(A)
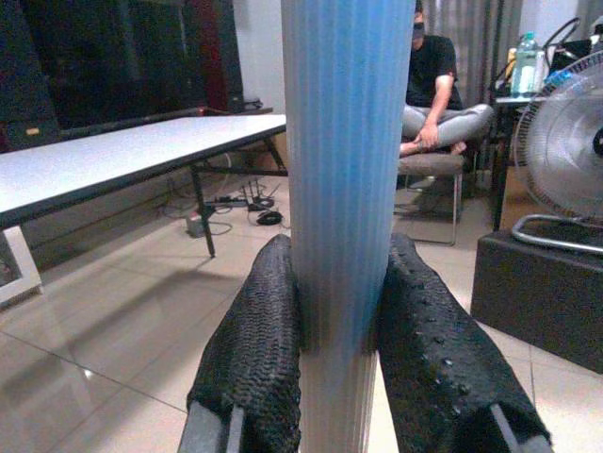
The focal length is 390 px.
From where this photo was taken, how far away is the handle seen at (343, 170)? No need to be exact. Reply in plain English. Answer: Estimated at 7 cm.
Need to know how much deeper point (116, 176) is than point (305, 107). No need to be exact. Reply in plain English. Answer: 69 cm farther.
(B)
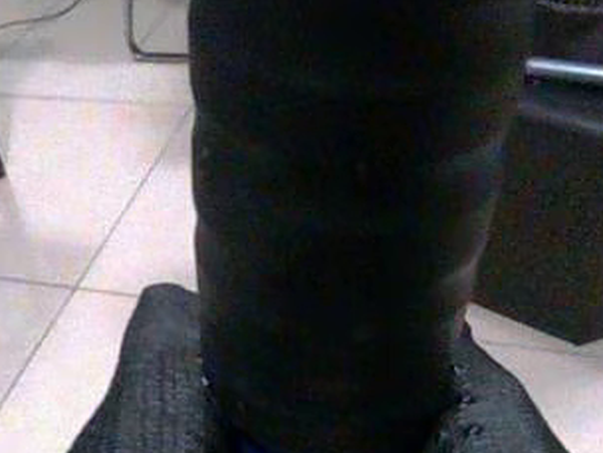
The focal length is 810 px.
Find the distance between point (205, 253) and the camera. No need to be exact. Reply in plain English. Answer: Close to 7 cm.
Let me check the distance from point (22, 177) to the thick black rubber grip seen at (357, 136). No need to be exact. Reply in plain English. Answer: About 139 cm.
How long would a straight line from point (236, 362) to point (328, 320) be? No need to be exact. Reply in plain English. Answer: Approximately 1 cm.
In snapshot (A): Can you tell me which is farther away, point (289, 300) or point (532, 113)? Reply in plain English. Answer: Point (532, 113) is further away.
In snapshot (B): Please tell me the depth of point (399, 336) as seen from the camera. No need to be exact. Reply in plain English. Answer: Depth: 7 cm.
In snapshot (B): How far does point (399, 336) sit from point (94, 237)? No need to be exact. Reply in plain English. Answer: It comes to 120 cm.
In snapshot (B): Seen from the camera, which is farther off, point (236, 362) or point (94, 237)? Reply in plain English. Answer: That's point (94, 237).
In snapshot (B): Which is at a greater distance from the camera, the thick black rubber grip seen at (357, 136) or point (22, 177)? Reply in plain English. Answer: That would be point (22, 177).
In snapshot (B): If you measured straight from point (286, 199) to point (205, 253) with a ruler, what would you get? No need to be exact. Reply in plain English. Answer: The distance is about 1 cm.
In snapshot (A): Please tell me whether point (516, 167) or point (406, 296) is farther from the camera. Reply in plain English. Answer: The farther one is point (516, 167).
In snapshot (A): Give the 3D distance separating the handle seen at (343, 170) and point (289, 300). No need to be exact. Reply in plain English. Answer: Approximately 3 cm.
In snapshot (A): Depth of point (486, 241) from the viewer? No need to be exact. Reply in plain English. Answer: Maybe 114 cm.
